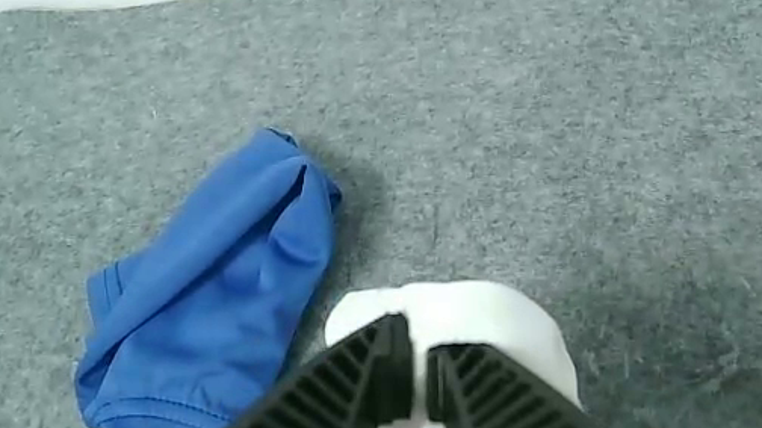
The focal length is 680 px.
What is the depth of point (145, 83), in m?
0.472
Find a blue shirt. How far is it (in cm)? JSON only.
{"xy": [204, 297], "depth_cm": 32.8}
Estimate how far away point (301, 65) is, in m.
0.453
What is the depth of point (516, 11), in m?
0.443
